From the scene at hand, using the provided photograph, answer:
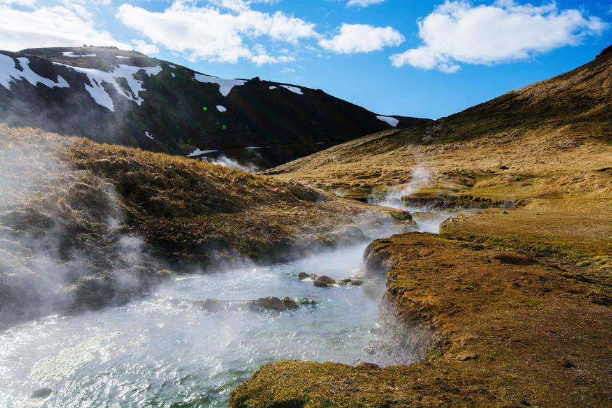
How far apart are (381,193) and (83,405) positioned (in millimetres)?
51581

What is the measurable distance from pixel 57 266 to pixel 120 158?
12.1 metres

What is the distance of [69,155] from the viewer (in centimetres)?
2405

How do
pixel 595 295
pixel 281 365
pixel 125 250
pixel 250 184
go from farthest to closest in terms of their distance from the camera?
pixel 250 184, pixel 125 250, pixel 595 295, pixel 281 365

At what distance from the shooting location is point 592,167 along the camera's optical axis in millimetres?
51031

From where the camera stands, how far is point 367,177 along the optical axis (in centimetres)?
7288

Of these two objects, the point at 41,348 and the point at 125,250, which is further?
the point at 125,250

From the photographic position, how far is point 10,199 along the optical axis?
1781 cm

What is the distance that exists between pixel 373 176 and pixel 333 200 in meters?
36.0

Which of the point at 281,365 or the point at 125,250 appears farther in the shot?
the point at 125,250

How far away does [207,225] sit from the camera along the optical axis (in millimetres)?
24047

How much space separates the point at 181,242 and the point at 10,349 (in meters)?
10.6

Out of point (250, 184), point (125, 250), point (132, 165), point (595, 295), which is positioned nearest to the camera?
point (595, 295)

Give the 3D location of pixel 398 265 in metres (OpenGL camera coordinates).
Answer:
(3.95, -2.64, -16.11)

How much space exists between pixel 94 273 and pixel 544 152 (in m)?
80.7

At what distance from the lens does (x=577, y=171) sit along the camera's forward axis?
47688mm

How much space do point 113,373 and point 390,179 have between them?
203ft

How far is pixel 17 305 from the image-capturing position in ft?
43.8

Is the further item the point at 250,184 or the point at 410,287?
the point at 250,184

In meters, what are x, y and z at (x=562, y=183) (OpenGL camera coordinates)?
(30.22, 2.37, -44.25)

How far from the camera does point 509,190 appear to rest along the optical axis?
48.6 m

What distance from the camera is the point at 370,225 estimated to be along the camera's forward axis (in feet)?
105

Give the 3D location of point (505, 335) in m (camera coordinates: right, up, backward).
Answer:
(4.68, -3.08, -8.80)
